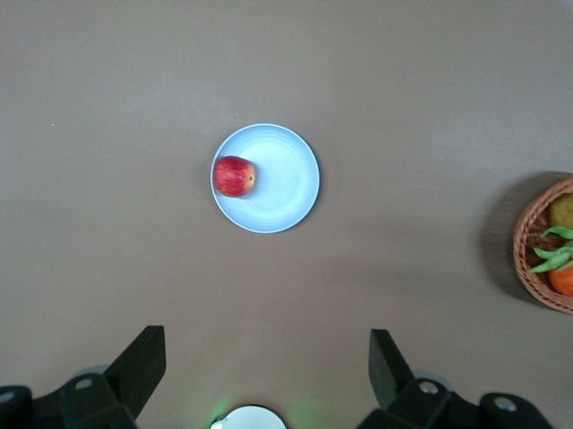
Would you say the apple is less than 9 in from the gripper's fingertips? Answer in JSON.
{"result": false}
